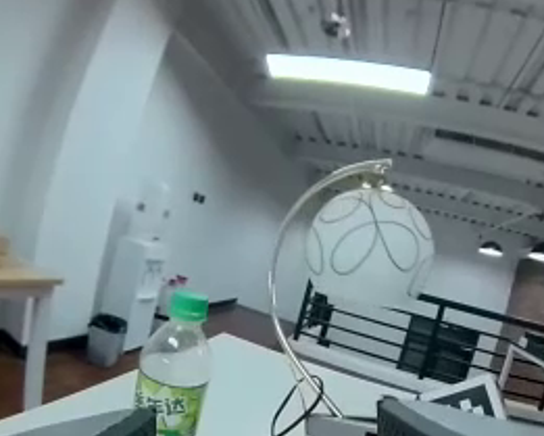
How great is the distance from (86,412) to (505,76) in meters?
3.543

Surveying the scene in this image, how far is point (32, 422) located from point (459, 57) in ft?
11.099

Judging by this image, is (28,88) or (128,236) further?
(128,236)

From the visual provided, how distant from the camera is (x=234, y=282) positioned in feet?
16.487

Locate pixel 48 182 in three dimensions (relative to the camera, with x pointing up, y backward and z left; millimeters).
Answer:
(232, -1620, 1307)

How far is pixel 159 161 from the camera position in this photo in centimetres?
290.7

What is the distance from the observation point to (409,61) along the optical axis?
2.752m

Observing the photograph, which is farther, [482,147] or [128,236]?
[482,147]

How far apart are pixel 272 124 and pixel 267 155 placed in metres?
0.515

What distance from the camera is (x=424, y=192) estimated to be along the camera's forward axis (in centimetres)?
559.8

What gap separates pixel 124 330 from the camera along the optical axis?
80.55 inches

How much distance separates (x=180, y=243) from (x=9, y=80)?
2360 mm

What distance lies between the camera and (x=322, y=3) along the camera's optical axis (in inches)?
92.79

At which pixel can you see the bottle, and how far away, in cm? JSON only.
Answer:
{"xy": [167, 374], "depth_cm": 21.8}

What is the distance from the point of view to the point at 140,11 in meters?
1.916

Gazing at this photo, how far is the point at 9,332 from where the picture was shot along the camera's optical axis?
1598 millimetres

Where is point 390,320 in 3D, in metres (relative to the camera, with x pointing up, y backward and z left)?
(-2.177, -6.297, -2.579)

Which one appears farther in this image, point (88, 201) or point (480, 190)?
point (480, 190)
